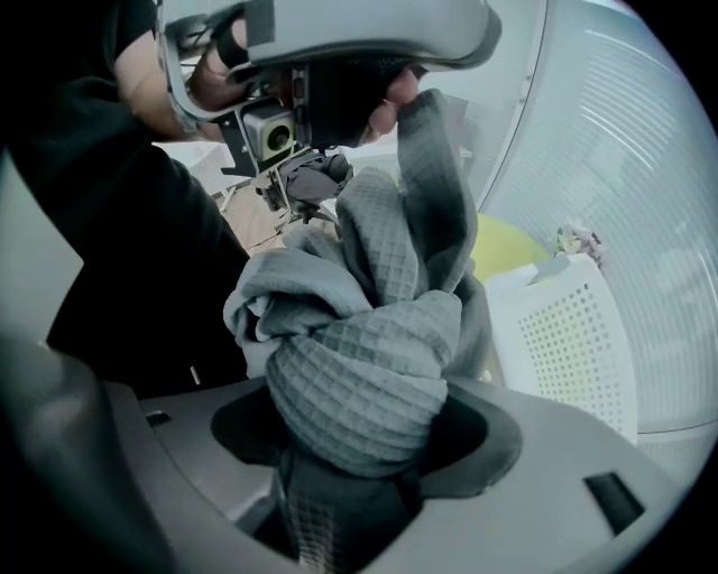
(1) So how far away from us is the spot at pixel x=230, y=200 in this picture (metres)?
Solution: 1.84 m.
(2) Give the depth of the spot at pixel x=482, y=275 relative to the camera. [metres]
Solution: 0.39 m.
(3) Relative to the camera, is the spot at pixel x=487, y=179 farther off than the spot at pixel x=504, y=225? Reply YES or NO.
Solution: YES.
(4) Find the distance between the spot at pixel x=233, y=182 and the spot at pixel x=246, y=201. [metres]
Solution: 0.61 m.
(5) I wonder if the spot at pixel x=233, y=182 is further away from the camera than the spot at pixel x=264, y=246. Reply YES or NO.
Solution: YES.
(6) In three-dimensional space, how far apart are the spot at pixel x=504, y=225 and the spot at pixel x=482, y=275 (metres)?
Solution: 0.24 m.
